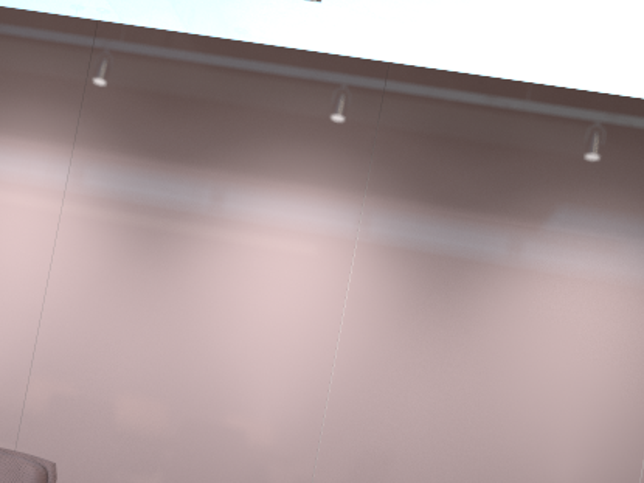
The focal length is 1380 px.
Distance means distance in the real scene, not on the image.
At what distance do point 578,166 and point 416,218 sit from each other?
83 cm

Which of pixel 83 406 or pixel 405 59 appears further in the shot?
pixel 405 59

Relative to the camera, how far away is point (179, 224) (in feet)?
23.5

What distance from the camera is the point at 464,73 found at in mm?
7161

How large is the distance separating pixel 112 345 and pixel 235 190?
40.6 inches

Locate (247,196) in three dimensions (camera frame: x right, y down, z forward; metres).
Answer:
(-0.39, -0.23, 7.15)

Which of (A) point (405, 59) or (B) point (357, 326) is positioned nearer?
(B) point (357, 326)

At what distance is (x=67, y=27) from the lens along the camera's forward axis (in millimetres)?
7310

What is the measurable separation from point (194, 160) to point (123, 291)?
777mm

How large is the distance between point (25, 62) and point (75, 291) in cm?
126

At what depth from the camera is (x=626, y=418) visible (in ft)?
22.7

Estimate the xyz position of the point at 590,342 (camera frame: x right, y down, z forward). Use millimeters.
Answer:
(1310, 501, 6973)

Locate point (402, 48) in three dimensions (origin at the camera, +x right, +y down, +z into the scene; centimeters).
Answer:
(42, -103, 753)

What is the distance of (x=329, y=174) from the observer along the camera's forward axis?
7.14m

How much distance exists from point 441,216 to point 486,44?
3.43 ft

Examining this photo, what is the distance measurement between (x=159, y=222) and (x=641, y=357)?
2501 mm

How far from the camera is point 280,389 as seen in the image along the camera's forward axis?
7027mm

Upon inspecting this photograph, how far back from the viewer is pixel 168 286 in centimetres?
712

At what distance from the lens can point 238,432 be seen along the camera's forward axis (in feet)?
23.0

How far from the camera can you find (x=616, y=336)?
22.9 feet
